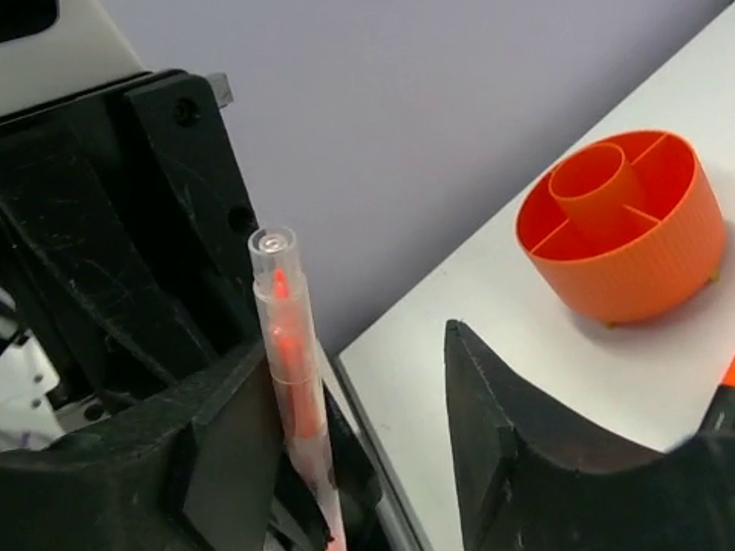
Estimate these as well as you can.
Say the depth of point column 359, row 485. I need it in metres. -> Point column 359, row 485 sits about 0.152 metres away.
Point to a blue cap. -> I don't see a blue cap.
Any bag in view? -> No.
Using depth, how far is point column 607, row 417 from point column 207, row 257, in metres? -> Straight line: 0.375 metres.
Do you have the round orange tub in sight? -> Yes.
